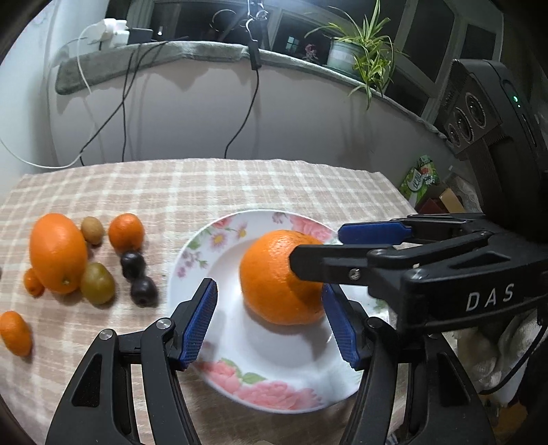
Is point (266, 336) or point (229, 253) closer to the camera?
point (266, 336)

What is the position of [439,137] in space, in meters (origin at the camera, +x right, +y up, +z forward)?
(0.708, 0.380, 0.605)

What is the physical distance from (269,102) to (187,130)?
0.19 metres

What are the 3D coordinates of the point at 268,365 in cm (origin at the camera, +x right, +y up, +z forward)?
(-0.1, -9.6, 12.5)

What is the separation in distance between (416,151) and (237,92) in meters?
0.69

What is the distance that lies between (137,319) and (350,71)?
2.146ft

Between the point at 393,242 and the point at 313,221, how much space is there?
9.2cm

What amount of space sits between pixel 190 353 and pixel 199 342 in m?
0.01

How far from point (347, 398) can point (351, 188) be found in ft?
1.10

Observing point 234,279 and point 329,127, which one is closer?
point 234,279

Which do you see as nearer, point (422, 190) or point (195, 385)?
point (195, 385)

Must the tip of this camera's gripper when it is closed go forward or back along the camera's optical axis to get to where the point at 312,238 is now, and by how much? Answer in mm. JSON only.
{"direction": "forward", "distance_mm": 22}

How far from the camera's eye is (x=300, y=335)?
15.2 cm

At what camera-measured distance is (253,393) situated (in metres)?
0.09

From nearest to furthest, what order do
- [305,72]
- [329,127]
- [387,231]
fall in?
[387,231], [305,72], [329,127]

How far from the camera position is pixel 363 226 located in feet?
0.50

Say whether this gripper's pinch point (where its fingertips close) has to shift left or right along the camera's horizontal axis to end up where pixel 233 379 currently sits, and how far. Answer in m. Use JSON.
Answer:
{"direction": "left", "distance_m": 0.021}

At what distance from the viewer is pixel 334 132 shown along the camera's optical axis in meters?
0.52

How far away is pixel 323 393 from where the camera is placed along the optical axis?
0.10m

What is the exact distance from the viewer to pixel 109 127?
32.7 cm

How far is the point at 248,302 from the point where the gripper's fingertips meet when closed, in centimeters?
2.3

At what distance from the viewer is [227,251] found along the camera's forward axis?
18.1 centimetres

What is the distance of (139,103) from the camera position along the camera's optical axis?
321 mm

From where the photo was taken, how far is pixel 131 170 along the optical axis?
0.828 feet

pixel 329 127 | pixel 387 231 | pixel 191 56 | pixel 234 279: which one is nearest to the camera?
pixel 387 231

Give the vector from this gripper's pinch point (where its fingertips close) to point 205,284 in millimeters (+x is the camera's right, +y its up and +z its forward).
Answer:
(-35, 4, -21)

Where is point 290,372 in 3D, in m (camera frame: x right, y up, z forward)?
(0.014, -0.101, 0.121)
